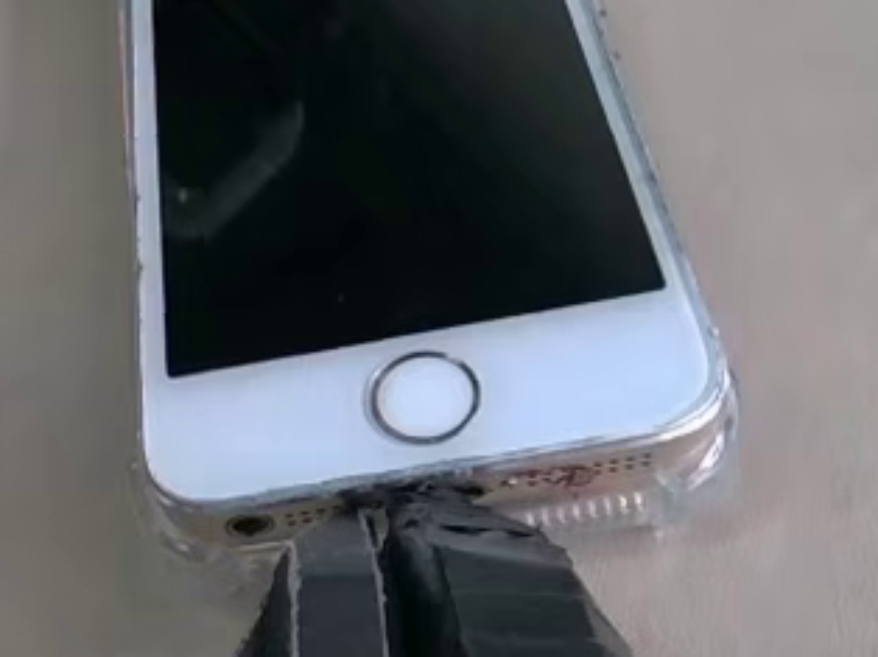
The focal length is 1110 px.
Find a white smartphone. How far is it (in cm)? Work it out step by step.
Location: (415, 272)
Endpoints: (131, 171), (636, 132)
Span in pixels = √((636 − 131)² + (171 − 132)²) = 507 px
Physical span ≈ 5.7 cm
Distance from the camera = focal length × physical span / span in pixels = 1110 × 5.7 / 507 = 12.5 cm
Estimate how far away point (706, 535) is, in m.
0.108
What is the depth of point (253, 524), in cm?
10.9
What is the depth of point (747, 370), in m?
0.115
